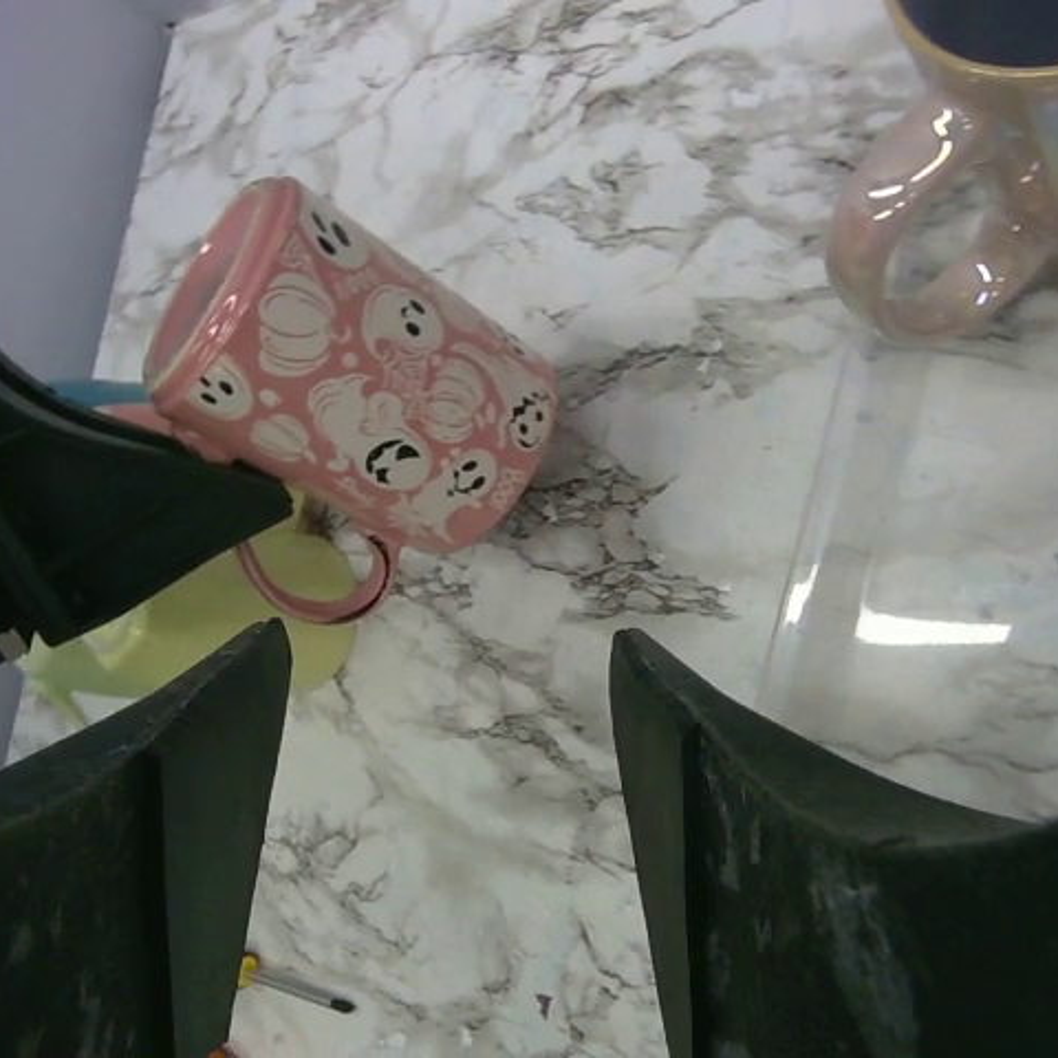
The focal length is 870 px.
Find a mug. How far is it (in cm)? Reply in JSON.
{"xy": [311, 358], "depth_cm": 25.3}
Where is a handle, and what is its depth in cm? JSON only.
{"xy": [940, 137], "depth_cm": 18.7}
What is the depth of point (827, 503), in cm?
29.4
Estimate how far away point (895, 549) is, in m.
0.28
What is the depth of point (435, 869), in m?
0.38
